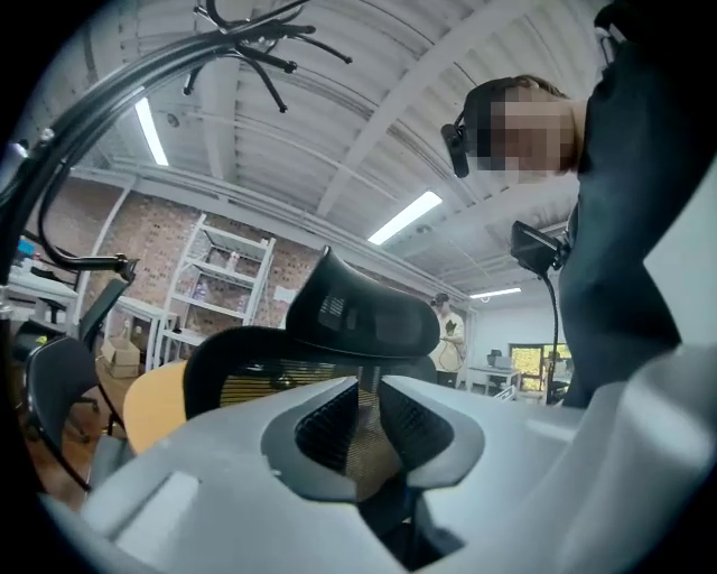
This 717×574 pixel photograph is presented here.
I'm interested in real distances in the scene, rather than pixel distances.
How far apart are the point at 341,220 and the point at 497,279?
3823 mm

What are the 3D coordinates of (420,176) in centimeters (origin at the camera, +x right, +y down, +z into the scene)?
(69.8, -141.4, 178.7)

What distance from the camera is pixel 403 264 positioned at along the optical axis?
3270 millimetres

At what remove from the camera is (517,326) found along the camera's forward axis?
10.848 ft

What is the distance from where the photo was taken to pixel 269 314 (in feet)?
7.704

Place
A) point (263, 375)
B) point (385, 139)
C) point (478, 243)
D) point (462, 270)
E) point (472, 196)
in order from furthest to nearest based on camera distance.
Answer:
point (462, 270), point (478, 243), point (472, 196), point (385, 139), point (263, 375)

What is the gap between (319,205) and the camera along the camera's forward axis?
2301 mm

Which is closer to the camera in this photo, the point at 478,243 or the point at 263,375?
the point at 263,375

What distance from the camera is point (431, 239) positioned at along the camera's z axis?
105.40 inches

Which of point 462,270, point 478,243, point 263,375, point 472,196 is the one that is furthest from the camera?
point 462,270

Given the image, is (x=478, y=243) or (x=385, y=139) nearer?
(x=385, y=139)

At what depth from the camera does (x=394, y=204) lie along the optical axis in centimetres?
226.6

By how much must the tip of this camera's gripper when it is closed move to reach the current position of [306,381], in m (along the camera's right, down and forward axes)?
(-0.085, 0.068, 0.097)

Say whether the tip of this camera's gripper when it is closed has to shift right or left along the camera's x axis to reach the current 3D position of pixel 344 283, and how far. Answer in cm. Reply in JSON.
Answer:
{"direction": "left", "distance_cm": 3.5}

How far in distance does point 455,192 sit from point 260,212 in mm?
2979

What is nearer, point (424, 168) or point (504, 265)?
point (424, 168)

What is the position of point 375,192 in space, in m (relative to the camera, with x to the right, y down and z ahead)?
(0.166, -1.358, 2.112)

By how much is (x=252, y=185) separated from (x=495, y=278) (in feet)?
17.533

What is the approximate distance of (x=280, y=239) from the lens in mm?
2603

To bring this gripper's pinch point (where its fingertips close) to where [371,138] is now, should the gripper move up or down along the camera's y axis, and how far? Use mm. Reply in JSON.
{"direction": "up", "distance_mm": 1499}

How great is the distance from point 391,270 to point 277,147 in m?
2.877

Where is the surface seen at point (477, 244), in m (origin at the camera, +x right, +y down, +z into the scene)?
(2.064, -0.851, 2.678)

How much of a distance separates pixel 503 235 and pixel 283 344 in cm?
335.3

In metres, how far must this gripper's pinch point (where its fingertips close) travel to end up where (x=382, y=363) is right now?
0.228

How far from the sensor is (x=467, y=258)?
304.8 cm

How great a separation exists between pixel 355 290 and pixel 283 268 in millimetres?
2664

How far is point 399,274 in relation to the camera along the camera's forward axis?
358.0cm
